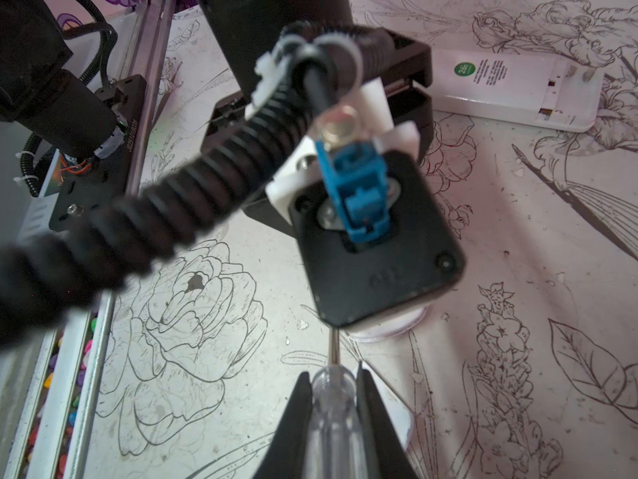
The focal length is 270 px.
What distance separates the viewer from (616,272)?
0.477 feet

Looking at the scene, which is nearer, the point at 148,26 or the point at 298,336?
the point at 298,336

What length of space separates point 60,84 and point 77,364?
228mm

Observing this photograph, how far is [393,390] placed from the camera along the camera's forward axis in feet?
0.503

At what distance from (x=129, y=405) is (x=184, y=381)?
0.041 m

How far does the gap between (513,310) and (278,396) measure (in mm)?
148

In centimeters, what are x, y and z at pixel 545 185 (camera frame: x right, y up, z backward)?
(15.4, 3.4, -17.5)

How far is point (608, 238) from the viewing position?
0.502ft

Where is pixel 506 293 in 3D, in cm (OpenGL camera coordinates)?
(11.2, -3.0, -15.6)

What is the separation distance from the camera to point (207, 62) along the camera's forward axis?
34.4 centimetres

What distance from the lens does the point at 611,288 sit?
14.3 cm

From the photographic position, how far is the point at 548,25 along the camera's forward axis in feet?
0.748

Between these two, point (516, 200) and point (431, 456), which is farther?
point (516, 200)

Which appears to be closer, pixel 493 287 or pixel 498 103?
pixel 493 287

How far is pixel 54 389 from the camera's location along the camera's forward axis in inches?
8.35

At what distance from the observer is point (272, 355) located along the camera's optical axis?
179 millimetres

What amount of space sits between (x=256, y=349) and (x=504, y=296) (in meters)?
0.158
